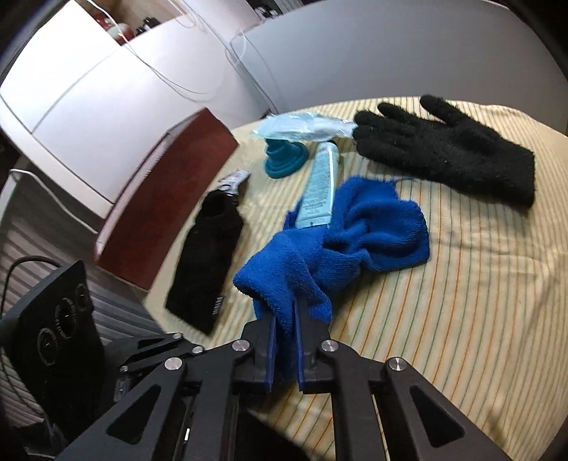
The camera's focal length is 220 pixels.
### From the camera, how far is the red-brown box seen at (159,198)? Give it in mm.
282

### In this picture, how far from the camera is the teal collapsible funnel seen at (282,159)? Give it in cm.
24.7

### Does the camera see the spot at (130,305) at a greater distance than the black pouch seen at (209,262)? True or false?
True

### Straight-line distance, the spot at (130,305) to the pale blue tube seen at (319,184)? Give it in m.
0.650

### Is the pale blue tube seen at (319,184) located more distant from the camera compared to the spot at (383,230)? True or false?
True

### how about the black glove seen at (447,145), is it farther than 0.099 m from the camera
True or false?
True

